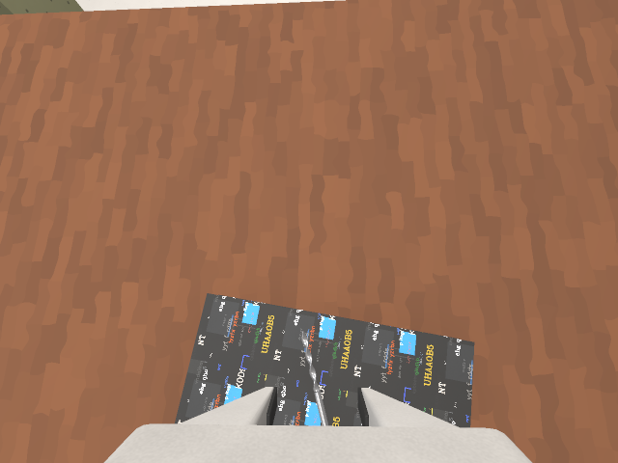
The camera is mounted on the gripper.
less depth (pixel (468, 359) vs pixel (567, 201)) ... pixel (468, 359)
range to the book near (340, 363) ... 195 mm
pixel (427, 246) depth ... 233 mm
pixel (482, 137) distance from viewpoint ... 252 mm
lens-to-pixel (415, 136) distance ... 256 mm
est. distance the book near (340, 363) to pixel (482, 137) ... 209 mm
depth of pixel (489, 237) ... 232 mm
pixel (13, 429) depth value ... 218 mm
